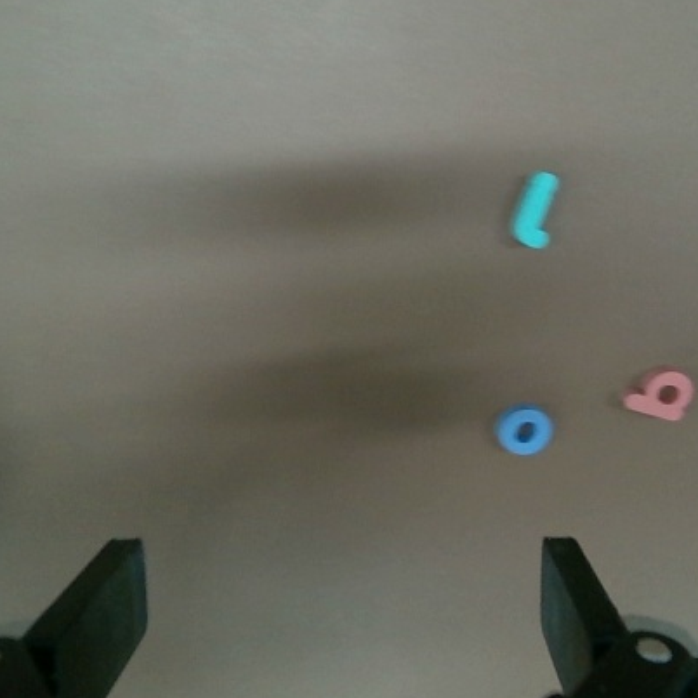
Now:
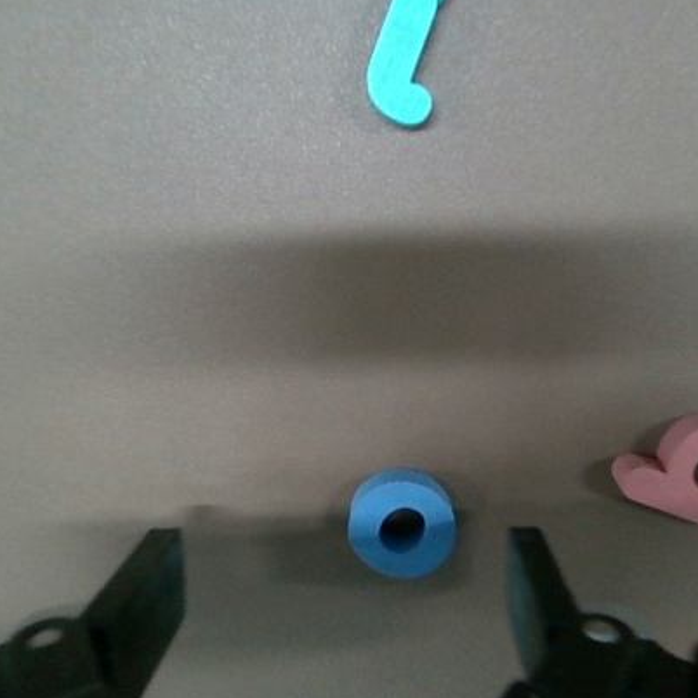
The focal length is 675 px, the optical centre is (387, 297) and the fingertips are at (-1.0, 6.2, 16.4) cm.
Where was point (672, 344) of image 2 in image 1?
[638, 333]
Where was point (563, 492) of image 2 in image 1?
[596, 407]
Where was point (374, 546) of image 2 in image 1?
[511, 440]
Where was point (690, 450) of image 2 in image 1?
[655, 384]
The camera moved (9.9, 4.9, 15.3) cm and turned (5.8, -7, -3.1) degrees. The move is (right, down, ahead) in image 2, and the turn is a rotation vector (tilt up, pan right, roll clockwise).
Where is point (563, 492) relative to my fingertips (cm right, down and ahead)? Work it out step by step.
Same point in image 1: (596, 407)
Lens distortion: small
Without the rotation = (596, 407) rotated by (-5.8, 7, 3.1) degrees = (688, 500)
Shift in x = 688 - 563 = 125 px
Pixels from centre = 688 - 387 = 301 px
Depth = (focal length * move right - pixels from centre * move ahead) / shift = (675 * 9.9 - 301 * 15.3) / 125 = (6682.5 - 4605.3) / 125 = 2077.2 / 125 = 16.6 cm
Right of the camera = (x - centre x) * depth / focal length = (563 - 387) * 16.6 / 675 = 4.3 cm
Down from the camera = (y - centre y) * depth / focal length = (492 - 297) * 16.6 / 675 = 4.8 cm
From the fingertips = (right, down, depth) - fingertips = (4.3, 4.8, 16.6) - (-1.0, 6.2, 16.4) = (5.3, -1.4, 0.2) cm
Between the fingers? no
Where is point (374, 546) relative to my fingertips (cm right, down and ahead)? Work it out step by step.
Same point in image 1: (511, 440)
Lens distortion: small
Without the rotation = (511, 440) rotated by (-5.8, 7, 3.1) degrees = (593, 528)
Shift in x = 593 - 374 = 219 px
Pixels from centre = 593 - 387 = 206 px
Depth = (focal length * move right - pixels from centre * move ahead) / shift = (675 * 9.9 - 206 * 15.3) / 219 = (6682.5 - 3151.8) / 219 = 3530.7 / 219 = 16.1 cm
Right of the camera = (x - centre x) * depth / focal length = (374 - 387) * 16.1 / 675 = -0.3 cm
Down from the camera = (y - centre y) * depth / focal length = (546 - 297) * 16.1 / 675 = 5.9 cm
From the fingertips = (right, down, depth) - fingertips = (-0.3, 5.9, 16.1) - (-1.0, 6.2, 16.4) = (0.7, -0.3, -0.3) cm
Between the fingers? yes
